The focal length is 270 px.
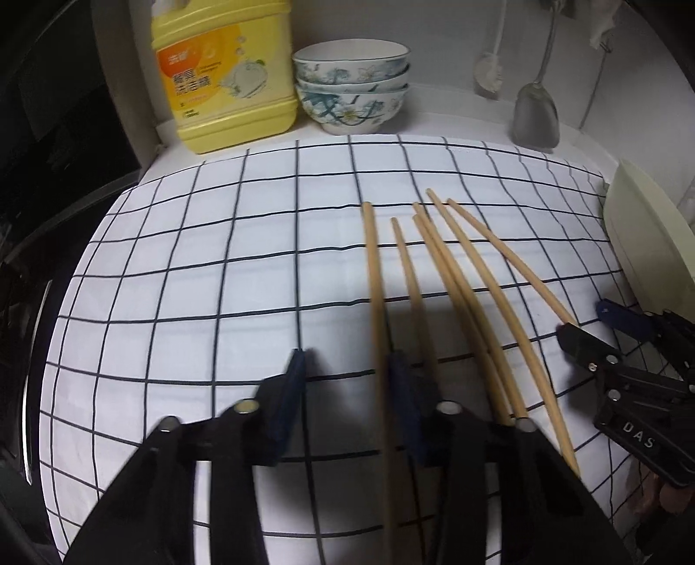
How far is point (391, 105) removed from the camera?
212 mm

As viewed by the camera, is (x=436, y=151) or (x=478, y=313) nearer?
(x=478, y=313)

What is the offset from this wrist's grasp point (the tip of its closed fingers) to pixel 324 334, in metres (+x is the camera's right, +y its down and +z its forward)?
(-0.011, -0.012, 0.005)

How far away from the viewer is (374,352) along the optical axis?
130mm

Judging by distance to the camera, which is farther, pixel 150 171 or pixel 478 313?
pixel 150 171

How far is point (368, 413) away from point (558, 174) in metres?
0.33

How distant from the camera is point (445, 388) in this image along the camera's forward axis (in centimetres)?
11.9

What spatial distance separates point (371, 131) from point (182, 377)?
0.889 feet

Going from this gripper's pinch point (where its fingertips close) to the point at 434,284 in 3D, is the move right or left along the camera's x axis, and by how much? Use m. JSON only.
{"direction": "right", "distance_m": 0.051}

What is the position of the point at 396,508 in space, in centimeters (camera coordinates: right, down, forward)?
(2.2, 9.8, 8.8)

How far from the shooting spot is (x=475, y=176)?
0.687 feet

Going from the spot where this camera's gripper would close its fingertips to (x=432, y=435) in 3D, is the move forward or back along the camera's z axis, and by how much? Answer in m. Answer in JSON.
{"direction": "back", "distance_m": 0.063}

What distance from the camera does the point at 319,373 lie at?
0.12m

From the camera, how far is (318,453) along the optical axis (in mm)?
104

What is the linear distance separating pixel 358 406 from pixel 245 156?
221mm

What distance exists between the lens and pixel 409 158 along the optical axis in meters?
0.21

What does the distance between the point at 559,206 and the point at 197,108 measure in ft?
1.27

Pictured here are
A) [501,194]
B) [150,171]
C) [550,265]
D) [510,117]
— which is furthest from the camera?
[510,117]

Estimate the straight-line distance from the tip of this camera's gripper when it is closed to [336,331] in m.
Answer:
0.02

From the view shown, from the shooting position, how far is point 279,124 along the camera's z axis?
0.25 meters

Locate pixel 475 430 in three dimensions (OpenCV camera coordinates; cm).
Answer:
(3.7, 4.0, 6.3)

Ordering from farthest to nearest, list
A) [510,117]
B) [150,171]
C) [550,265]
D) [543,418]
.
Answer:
[510,117] → [150,171] → [550,265] → [543,418]

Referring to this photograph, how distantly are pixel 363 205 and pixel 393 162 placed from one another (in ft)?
0.20

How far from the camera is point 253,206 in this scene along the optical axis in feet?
0.60

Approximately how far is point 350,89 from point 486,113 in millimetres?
261

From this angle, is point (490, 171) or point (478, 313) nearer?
point (478, 313)

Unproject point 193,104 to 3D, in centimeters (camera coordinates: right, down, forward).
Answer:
(-15.6, -18.7, 18.6)
